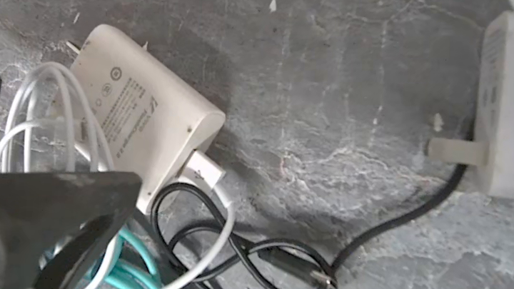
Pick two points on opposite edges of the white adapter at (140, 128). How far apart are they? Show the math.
Actual size: about 5.7 cm
Endpoints: (73, 74), (185, 164)
Size in the image = sqrt((185 - 73)^2 + (164 - 74)^2) = 144 px
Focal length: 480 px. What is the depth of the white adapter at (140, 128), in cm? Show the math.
Distance from the camera = focal length * actual size / size in the image = 480 * 5.7 / 144 = 19.0 cm
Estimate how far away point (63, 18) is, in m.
0.227
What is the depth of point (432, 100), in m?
0.166
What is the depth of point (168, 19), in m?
0.206
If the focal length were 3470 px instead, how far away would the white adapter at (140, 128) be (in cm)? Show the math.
Distance from the camera = focal length * actual size / size in the image = 3470 * 5.7 / 144 = 137.4 cm
